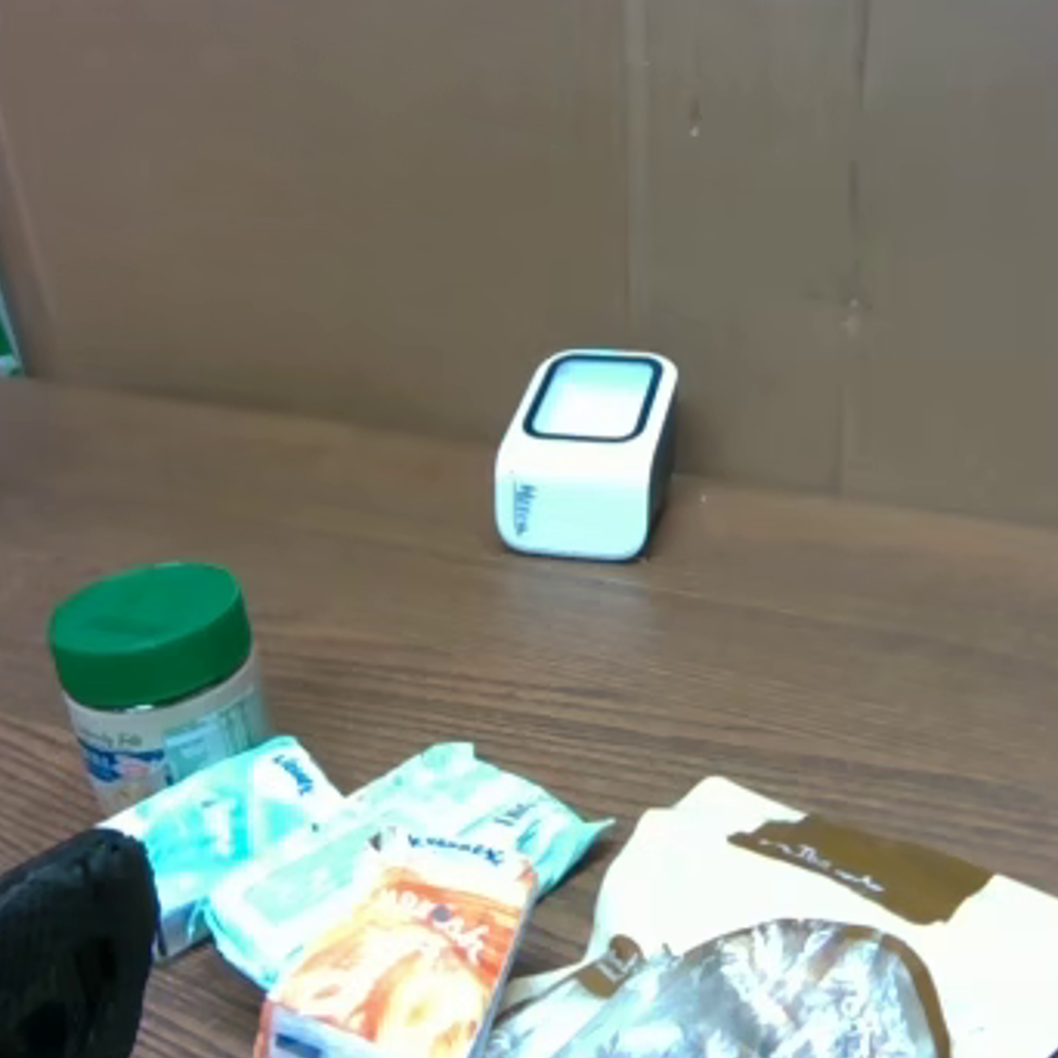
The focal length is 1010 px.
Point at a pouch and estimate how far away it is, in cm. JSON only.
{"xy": [901, 923], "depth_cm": 29.6}
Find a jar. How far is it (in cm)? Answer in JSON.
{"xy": [156, 672], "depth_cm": 34.2}
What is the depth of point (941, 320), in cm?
58.4
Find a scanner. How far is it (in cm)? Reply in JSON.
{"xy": [586, 453], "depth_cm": 55.5}
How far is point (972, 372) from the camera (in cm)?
58.8
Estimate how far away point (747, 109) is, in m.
0.584
